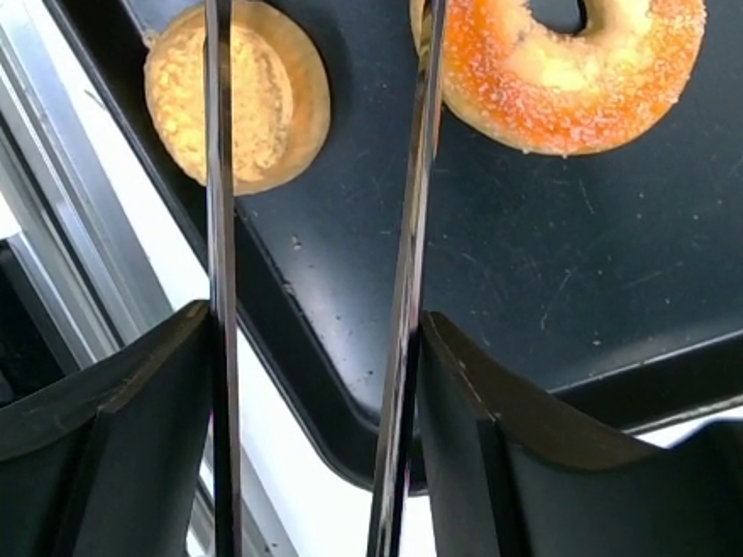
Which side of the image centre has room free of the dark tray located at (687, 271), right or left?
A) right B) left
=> B)
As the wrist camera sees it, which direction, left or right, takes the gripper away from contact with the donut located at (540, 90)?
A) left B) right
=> A)
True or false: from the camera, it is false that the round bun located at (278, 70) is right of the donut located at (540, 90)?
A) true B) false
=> A)
